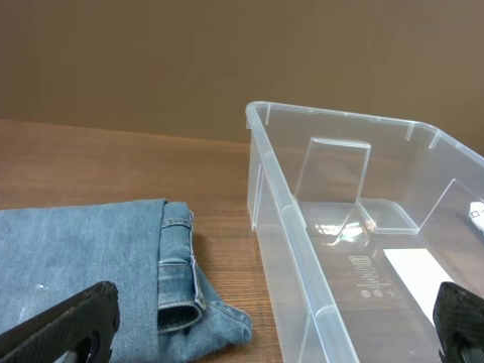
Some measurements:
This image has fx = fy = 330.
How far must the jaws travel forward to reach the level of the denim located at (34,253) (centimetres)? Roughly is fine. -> around 14 cm
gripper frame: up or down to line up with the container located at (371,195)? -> down
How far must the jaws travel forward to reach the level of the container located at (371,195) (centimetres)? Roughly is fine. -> around 37 cm
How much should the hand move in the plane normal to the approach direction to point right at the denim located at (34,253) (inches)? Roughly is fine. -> left: 8 in and down: 4 in
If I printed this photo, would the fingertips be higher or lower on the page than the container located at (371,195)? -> lower
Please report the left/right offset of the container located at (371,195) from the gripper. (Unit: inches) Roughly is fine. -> right: 5 in
